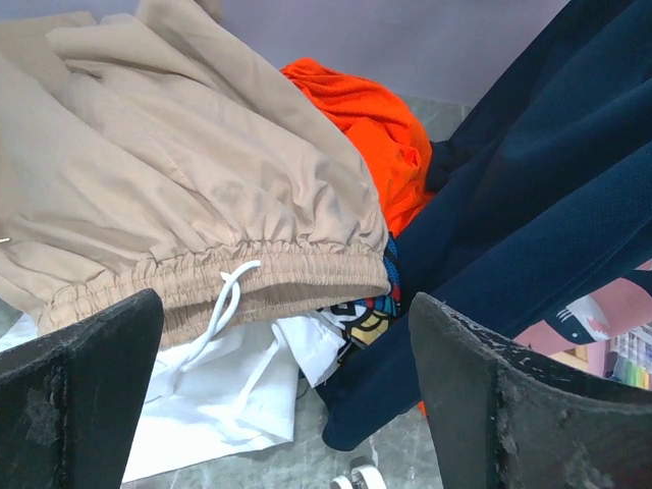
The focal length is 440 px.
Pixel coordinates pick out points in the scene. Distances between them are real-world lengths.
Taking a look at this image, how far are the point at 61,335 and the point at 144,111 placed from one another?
0.318 m

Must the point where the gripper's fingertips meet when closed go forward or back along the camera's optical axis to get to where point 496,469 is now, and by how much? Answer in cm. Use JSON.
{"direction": "back", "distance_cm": 6.5}

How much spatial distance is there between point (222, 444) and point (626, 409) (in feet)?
1.224

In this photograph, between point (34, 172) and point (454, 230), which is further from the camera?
point (454, 230)

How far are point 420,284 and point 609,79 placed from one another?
21.7 cm

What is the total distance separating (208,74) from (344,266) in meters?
0.225

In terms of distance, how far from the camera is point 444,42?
667 mm

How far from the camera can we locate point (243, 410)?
1.172 feet

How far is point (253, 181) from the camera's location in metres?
0.356

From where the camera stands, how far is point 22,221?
1.157ft

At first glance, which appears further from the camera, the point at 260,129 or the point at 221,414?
the point at 260,129

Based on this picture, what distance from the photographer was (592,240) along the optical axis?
210 millimetres

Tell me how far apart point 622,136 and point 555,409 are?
21.8cm

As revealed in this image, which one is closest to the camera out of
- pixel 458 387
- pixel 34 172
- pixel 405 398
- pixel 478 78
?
pixel 458 387

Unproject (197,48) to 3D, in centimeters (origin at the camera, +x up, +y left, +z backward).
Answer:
(18.2, 12.0, -40.2)

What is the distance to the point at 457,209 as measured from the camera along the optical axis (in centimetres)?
42.9

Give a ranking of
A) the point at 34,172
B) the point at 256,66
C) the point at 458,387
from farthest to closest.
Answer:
the point at 256,66 > the point at 34,172 > the point at 458,387

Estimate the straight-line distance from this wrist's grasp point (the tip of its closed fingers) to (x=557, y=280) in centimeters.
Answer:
15.3

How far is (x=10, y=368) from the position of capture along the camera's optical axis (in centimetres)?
7.7

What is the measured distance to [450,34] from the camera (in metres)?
0.658

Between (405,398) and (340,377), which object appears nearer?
(405,398)

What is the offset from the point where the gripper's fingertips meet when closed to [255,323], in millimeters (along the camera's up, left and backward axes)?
(-46, 44, -206)

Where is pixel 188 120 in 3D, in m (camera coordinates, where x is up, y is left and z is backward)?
(0.106, 0.118, -0.372)

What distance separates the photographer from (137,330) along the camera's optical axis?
0.122 meters

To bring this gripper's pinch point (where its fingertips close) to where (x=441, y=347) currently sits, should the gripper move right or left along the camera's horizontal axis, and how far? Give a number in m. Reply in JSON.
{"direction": "right", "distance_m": 0.044}

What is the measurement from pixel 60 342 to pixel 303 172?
30.8cm

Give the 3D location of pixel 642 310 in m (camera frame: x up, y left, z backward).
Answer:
(-0.046, -0.219, -0.314)
